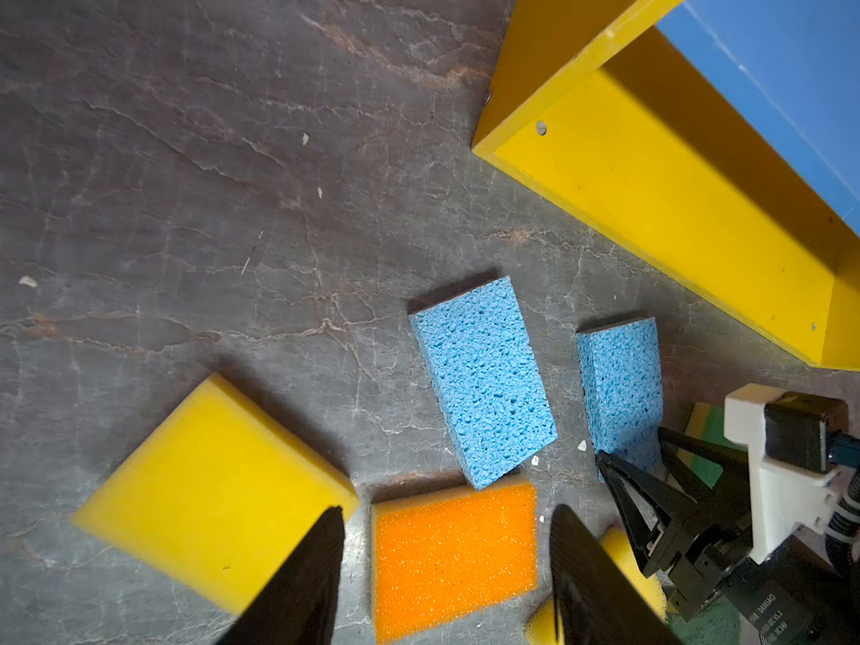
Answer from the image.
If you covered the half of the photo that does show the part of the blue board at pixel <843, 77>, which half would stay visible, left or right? Left.
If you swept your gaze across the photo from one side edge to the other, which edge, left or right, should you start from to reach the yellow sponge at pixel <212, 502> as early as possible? Left.
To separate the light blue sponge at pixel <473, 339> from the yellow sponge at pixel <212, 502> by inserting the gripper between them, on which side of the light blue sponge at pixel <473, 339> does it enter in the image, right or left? Left.
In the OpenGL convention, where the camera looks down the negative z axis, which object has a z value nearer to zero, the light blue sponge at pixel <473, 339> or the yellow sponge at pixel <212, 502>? The yellow sponge.
